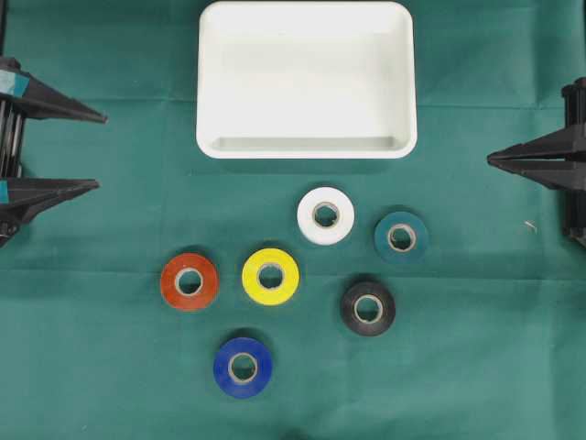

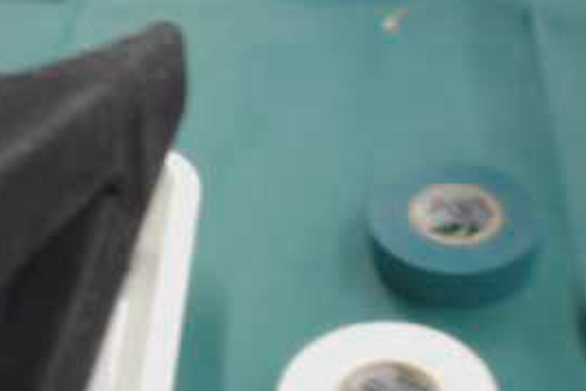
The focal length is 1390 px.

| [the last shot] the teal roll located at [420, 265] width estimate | 69 mm |
